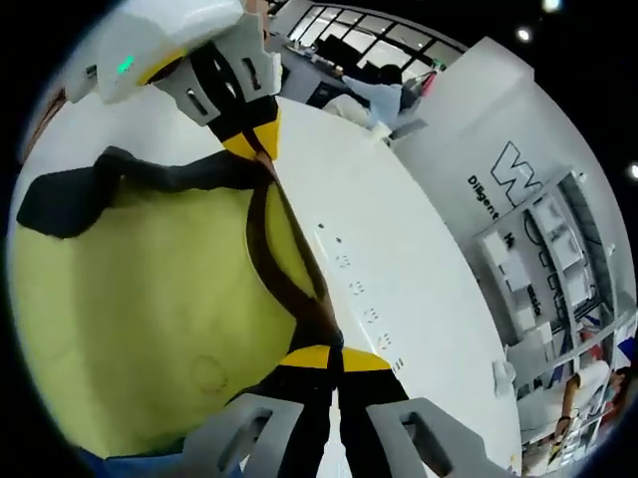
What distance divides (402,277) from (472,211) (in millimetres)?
2163

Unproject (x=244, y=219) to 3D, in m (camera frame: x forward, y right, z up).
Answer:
(0.225, -0.098, 0.033)

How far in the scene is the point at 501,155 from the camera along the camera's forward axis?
1538mm

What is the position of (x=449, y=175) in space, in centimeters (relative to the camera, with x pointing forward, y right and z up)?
(199.1, 131.6, 81.2)

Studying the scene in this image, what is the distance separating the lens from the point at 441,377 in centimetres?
28.3

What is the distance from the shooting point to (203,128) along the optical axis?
0.266m

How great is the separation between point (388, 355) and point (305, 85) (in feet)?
7.134

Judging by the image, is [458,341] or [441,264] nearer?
[458,341]

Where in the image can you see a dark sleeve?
[60,199]

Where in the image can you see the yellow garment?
(140,299)

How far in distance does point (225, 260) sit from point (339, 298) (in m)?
0.141

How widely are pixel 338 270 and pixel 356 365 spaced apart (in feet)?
0.655

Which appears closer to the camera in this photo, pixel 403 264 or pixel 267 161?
pixel 267 161

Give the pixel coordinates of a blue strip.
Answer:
[150, 466]

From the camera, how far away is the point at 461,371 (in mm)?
324

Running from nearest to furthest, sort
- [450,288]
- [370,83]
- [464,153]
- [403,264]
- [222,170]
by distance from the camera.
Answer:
[222,170], [403,264], [450,288], [370,83], [464,153]

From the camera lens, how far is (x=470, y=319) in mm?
456

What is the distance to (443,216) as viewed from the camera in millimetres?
2147

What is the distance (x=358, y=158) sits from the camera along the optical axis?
20.84 inches

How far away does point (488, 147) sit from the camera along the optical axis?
1.600 m

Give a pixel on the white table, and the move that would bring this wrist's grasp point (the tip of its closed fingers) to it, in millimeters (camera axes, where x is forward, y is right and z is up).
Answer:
(399, 279), offset (221, 106, 2)
